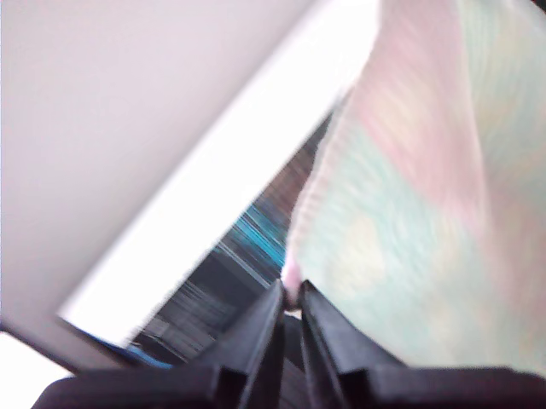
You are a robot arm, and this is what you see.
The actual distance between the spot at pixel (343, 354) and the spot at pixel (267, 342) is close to 0.7 in.
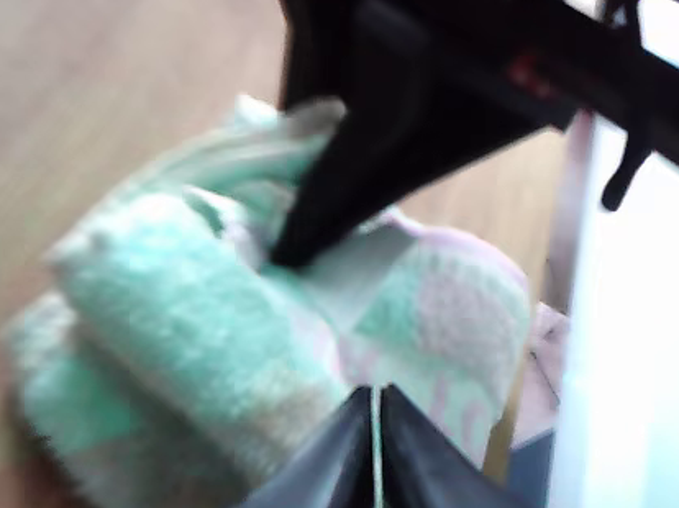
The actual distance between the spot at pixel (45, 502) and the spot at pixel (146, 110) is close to 4.8 in.
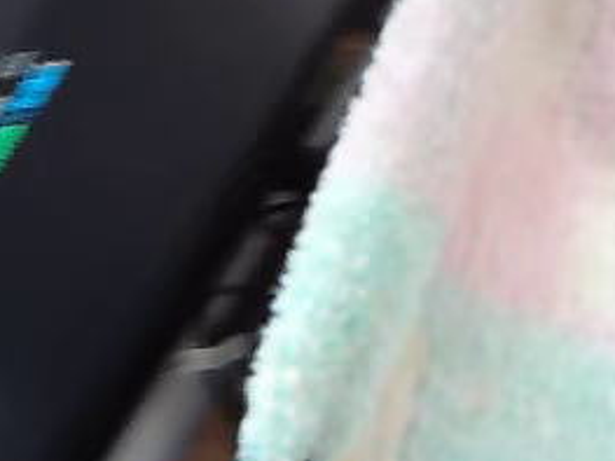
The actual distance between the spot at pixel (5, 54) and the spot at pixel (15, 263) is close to 2.5 in.
